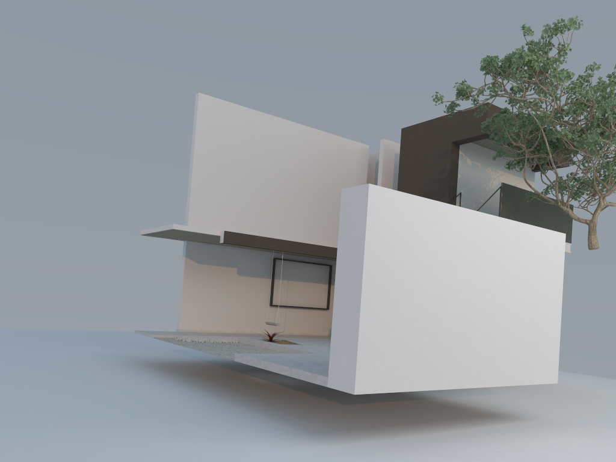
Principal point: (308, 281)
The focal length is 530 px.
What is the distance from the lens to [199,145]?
42.3ft

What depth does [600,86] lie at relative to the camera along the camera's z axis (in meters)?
8.82

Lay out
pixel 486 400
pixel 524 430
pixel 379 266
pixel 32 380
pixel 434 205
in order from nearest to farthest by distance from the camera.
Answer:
pixel 379 266 → pixel 434 205 → pixel 524 430 → pixel 32 380 → pixel 486 400

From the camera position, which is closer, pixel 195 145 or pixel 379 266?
pixel 379 266

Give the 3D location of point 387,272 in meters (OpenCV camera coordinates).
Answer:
(0.91, -0.10, 6.14)

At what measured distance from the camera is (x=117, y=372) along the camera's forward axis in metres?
10.2

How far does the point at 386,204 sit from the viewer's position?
6.12 metres

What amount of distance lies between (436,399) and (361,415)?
2480mm

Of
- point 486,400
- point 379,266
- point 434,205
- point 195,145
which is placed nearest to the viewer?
point 379,266

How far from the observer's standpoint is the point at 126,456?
514cm

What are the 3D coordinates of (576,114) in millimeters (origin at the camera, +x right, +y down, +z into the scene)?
(5453, -3382, 10782)

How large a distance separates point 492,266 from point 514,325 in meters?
0.99

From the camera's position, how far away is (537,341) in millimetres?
7974

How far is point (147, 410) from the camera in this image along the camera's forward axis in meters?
7.19

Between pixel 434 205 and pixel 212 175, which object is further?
pixel 212 175

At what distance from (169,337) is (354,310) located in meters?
6.49

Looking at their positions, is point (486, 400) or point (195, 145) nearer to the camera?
point (486, 400)

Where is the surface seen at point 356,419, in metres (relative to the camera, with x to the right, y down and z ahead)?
(0.69, 1.98, 7.59)

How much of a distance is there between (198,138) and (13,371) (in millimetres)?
6640

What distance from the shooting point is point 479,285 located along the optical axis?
7.14 metres

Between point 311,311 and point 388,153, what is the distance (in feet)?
16.9

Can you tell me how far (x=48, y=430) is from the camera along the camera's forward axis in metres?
5.87

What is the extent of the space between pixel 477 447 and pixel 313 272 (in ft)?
29.3
